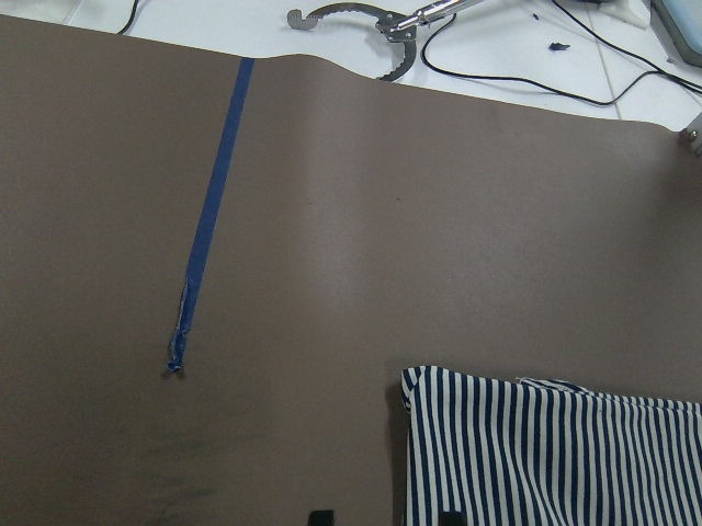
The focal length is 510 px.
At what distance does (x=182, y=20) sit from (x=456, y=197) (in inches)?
15.73

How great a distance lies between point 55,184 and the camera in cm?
31.4

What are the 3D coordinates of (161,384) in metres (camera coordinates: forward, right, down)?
(0.266, -0.099, 0.062)

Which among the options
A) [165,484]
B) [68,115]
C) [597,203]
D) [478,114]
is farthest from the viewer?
[478,114]

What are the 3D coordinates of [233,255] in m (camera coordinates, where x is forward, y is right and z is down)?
(0.310, -0.072, -0.006)

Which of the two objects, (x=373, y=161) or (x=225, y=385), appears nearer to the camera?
(x=225, y=385)

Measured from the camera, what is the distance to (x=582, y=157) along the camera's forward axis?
1.321 feet

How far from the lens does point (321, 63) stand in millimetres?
400

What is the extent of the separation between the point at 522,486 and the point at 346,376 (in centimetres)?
10.9

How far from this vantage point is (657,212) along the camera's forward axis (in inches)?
15.21

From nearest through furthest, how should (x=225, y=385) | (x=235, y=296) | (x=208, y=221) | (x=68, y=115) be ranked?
(x=225, y=385) → (x=235, y=296) → (x=208, y=221) → (x=68, y=115)

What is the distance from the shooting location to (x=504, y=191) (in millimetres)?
372

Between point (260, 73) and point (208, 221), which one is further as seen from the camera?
point (260, 73)

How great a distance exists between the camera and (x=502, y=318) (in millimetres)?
319

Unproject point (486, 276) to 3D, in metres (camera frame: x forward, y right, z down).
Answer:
(0.332, 0.088, 0.007)

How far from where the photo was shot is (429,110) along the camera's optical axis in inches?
15.81

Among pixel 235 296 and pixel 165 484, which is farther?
pixel 235 296

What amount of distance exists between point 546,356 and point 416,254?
101 millimetres

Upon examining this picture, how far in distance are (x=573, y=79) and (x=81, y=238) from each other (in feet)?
1.91

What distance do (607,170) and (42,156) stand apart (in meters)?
0.40

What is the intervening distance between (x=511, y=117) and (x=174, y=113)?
259 millimetres

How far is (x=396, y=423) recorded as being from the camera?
0.28 meters

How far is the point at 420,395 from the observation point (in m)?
0.28
